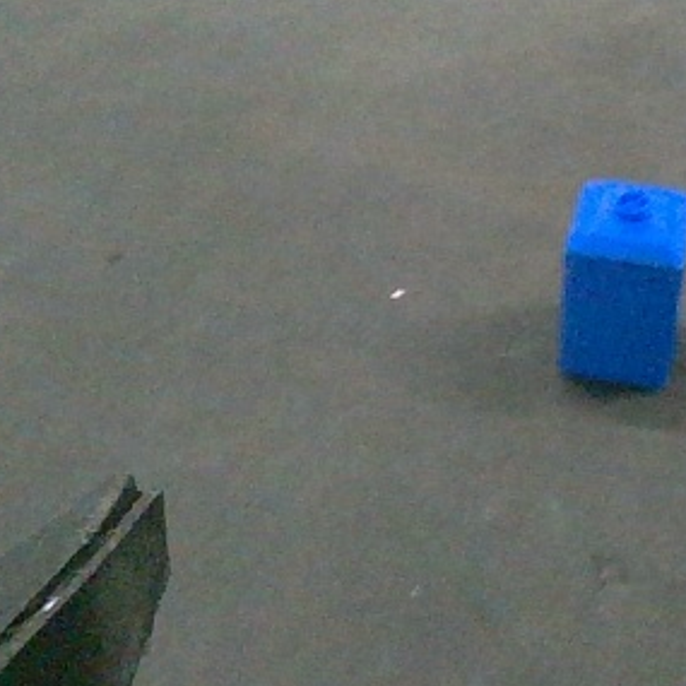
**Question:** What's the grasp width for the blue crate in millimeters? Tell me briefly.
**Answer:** The estimated width of the blue crate is 42 mm.

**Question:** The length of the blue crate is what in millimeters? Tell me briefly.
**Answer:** The overall length of the blue crate works out to 83 mm.

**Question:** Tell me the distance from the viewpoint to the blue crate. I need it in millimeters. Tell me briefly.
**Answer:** The z-distance from the camera to the blue crate is 367 mm.

